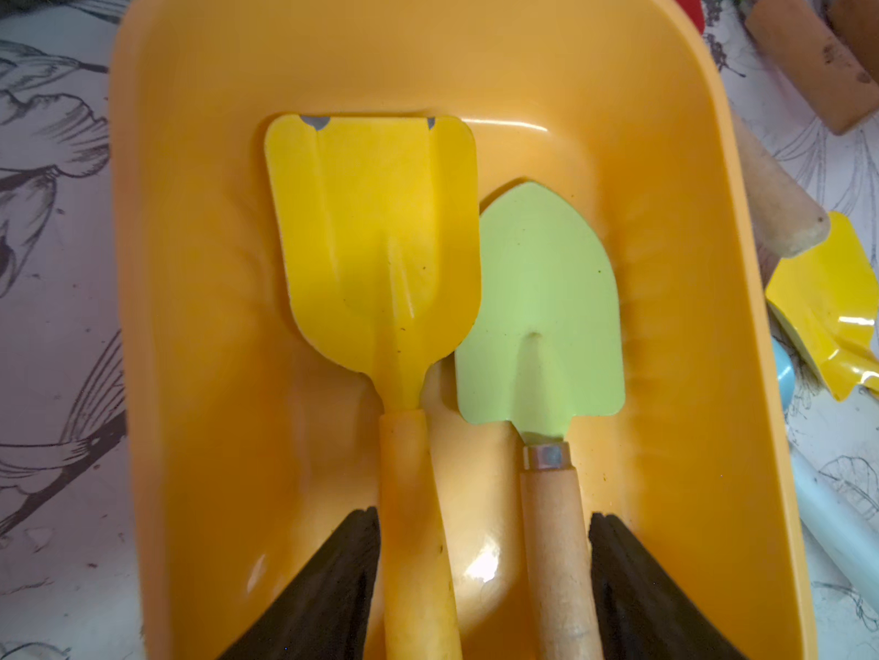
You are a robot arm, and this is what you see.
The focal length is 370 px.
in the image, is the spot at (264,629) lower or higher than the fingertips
lower
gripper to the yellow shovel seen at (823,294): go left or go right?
right
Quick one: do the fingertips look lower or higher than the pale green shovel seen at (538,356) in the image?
lower
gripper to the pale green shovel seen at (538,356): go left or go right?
right
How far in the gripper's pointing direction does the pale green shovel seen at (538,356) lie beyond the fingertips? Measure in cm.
6.7 cm
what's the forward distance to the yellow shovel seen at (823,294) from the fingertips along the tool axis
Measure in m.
0.113 m
